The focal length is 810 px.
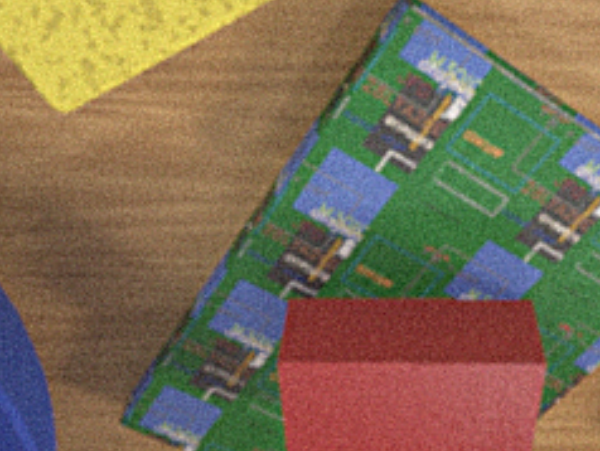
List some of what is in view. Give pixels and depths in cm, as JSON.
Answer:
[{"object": "block", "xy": [409, 389], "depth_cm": 22.6}, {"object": "book", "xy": [424, 222], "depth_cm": 23.0}]

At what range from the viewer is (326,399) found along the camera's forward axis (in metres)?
0.230

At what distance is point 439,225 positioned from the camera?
0.754 ft

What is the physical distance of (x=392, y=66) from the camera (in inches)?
8.13

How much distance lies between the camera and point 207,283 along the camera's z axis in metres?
0.260

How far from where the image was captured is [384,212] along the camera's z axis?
229mm

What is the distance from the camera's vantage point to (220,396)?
10.79 inches

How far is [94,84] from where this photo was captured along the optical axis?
7.38 inches

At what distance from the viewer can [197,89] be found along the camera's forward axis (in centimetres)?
22.9
